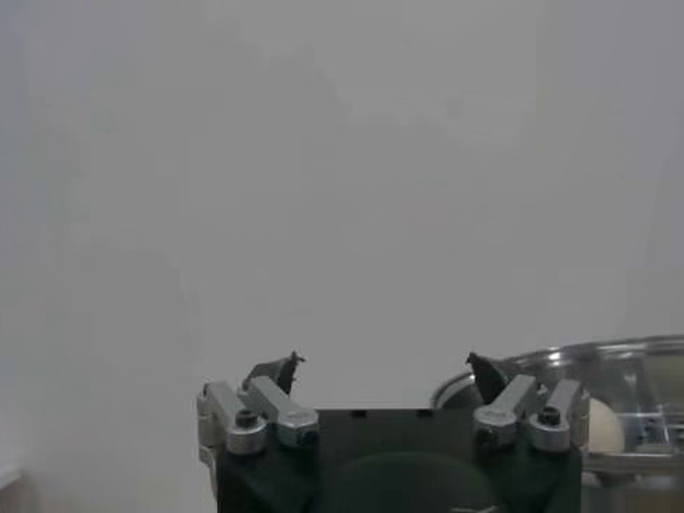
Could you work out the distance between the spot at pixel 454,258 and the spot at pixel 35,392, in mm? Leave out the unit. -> 627
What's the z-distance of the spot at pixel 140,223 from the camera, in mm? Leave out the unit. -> 658
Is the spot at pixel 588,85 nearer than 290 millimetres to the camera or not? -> No
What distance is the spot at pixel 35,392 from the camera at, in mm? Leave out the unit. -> 666
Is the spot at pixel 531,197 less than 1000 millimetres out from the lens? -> Yes
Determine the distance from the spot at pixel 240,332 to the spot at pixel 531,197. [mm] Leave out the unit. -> 452
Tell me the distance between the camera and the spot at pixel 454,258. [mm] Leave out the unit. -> 639
